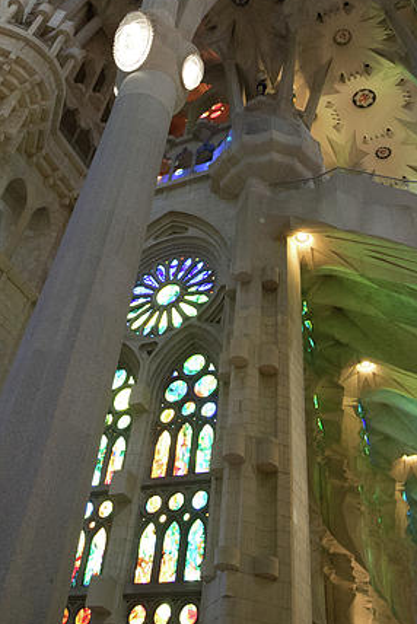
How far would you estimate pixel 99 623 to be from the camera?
9664mm

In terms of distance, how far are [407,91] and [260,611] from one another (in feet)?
39.5

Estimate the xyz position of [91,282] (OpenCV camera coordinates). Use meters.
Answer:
(-0.95, -0.26, 5.50)

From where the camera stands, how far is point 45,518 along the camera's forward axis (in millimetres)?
4512

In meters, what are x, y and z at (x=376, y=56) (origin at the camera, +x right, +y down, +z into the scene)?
(3.93, -5.93, 14.88)

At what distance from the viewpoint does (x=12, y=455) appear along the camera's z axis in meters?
4.64

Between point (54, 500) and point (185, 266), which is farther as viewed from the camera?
point (185, 266)

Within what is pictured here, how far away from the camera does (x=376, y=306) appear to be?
12433 millimetres

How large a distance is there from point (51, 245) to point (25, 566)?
827 cm

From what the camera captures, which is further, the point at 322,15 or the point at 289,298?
the point at 322,15

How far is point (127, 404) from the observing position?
12.1 metres

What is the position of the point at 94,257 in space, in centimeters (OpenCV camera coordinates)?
(-96, -48, 566)

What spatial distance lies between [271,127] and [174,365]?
470cm

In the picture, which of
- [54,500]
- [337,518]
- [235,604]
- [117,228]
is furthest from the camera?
[337,518]

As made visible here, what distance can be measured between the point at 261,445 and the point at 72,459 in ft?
15.7

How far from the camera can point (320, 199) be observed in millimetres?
11228

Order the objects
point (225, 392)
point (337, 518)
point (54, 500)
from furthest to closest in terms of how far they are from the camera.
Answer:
point (337, 518) → point (225, 392) → point (54, 500)

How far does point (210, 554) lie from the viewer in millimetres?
8830

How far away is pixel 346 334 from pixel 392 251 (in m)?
3.24

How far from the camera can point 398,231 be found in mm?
10224

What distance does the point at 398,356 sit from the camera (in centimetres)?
1304

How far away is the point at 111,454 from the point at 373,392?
6.08m
